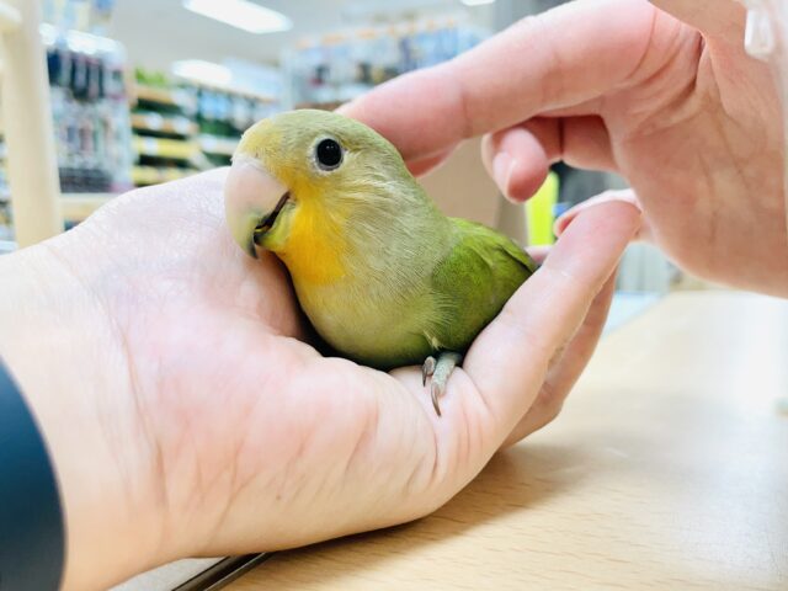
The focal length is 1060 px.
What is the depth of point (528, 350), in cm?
23.9
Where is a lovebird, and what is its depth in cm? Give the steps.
Location: (367, 243)
Edges: (241, 139), (475, 334)
Span in pixels = √((475 − 241)² + (334 − 139)²) = 305 px
Physical span ≈ 7.0 cm
Depth = focal length × physical span ÷ span in pixels = 1060 × 7.0 ÷ 305 = 24.3 cm
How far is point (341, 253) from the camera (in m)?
0.24
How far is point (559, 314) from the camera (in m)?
0.24
